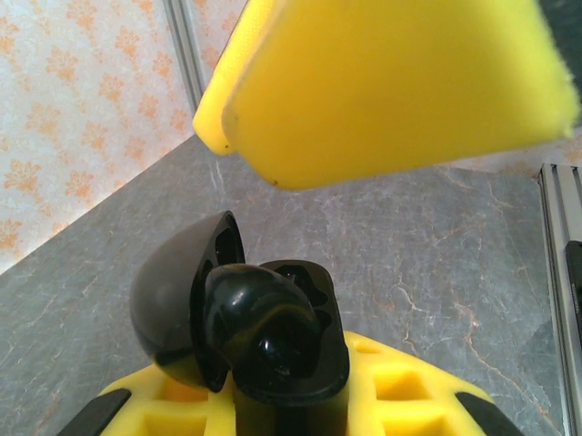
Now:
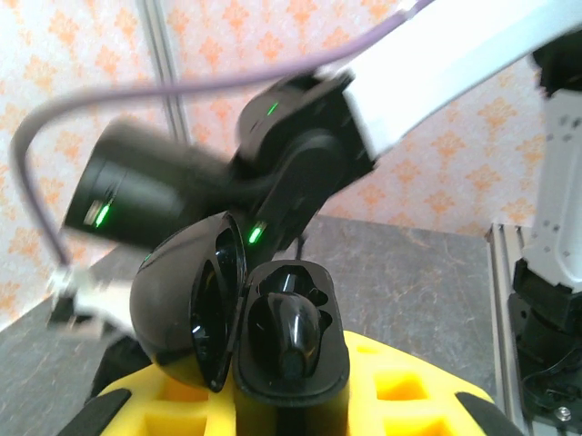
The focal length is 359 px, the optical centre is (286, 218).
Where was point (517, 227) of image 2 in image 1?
[573, 167]
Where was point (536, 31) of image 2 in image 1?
out of view
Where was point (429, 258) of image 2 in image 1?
[471, 200]
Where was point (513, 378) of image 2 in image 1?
[574, 334]
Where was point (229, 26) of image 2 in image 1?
out of view
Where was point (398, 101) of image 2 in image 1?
out of view
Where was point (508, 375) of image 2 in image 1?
[568, 331]
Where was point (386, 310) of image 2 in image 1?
[424, 256]
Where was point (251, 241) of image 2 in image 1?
hidden
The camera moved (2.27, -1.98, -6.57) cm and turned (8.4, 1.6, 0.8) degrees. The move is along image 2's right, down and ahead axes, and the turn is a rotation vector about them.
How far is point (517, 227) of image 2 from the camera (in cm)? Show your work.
Same point in image 1: (573, 167)
Lens distortion: small
Corrected for the turn = (573, 167) rotated by (-8.4, -1.6, -0.8) degrees = (554, 217)
Parallax in x = 554 − 517 = 37 px
Pixels from centre = 554 − 286 = 268 px
Depth = (focal length × move right − pixels from centre × move ahead) / parallax = (359 × 2.27 − 268 × (-6.57)) / 37 = (814.93 − (-1760.76)) / 37 = 2575.69 / 37 = 69.6 cm
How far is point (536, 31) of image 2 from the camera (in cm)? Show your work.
Same point in image 1: out of view, so can't triangulate
Depth ≈ 20.3 cm
